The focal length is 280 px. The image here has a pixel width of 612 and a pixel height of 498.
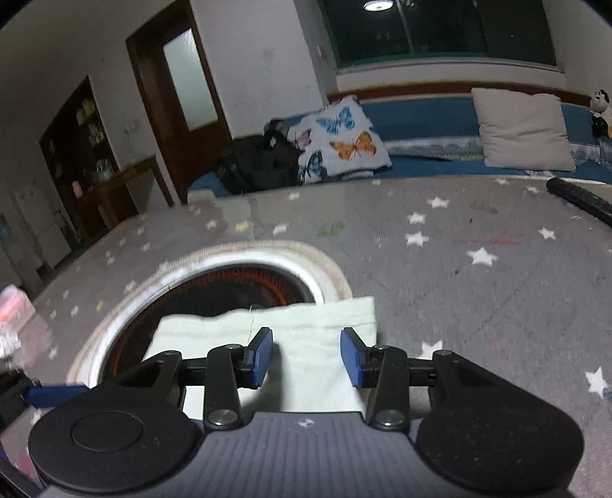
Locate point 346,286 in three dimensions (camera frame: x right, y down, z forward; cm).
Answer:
(3.6, 1.8, 24.4)

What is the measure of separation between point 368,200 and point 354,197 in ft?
0.08

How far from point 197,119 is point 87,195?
123.0cm

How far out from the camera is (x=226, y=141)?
2.03 meters

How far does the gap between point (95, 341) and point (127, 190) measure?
10.327 feet

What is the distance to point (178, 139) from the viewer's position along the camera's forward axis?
2.39m

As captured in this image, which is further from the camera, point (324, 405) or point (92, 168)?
point (92, 168)

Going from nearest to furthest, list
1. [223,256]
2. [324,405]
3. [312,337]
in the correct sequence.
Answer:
1. [324,405]
2. [312,337]
3. [223,256]

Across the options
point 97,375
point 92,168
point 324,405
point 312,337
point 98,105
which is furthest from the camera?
point 92,168

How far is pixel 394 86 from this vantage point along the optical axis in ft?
5.14

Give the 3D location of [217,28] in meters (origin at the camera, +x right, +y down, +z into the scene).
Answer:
(-0.640, -1.726, 1.464)

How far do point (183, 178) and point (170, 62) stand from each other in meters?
1.21

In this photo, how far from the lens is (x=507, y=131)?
1099 millimetres

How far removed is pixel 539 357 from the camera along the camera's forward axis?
0.13 metres

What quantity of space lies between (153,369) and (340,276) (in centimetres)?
20.1

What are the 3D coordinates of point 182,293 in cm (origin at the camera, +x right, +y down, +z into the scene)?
(-14.4, 3.2, 31.2)

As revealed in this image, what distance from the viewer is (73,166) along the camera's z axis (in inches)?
115.75

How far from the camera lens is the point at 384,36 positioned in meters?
1.73

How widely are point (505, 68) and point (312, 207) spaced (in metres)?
2.31

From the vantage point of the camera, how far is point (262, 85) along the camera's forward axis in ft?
5.57

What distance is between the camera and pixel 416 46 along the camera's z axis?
1686 mm

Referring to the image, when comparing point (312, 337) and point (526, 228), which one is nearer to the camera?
point (312, 337)
